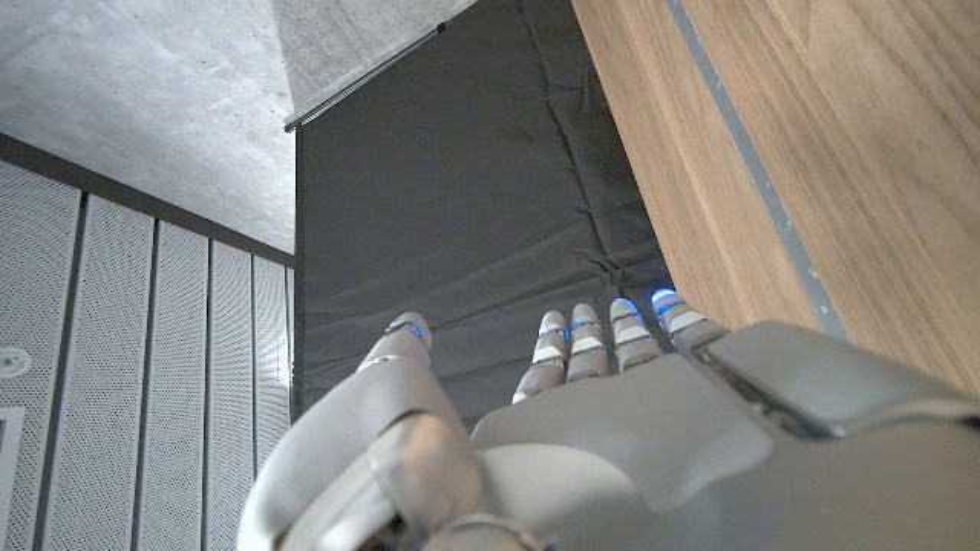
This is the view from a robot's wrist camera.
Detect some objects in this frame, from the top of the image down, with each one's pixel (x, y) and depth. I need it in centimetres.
black fabric curtain: [481, 184], 77.0 cm
wooden panel: [723, 251], 33.2 cm

